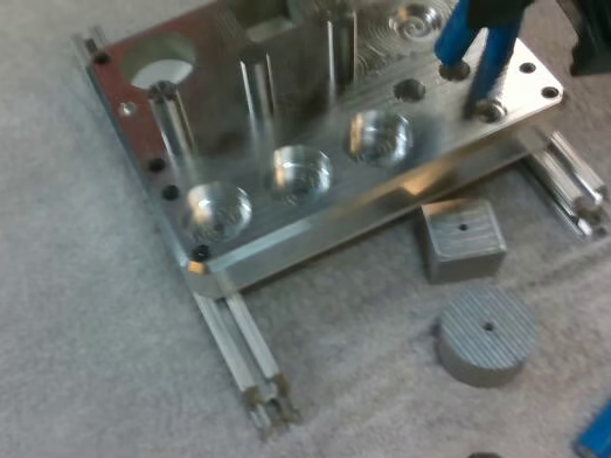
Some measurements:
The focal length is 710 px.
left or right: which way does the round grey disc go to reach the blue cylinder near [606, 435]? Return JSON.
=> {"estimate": "right"}
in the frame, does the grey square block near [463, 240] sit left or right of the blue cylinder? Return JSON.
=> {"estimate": "left"}
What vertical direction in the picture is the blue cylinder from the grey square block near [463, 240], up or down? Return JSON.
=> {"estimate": "down"}
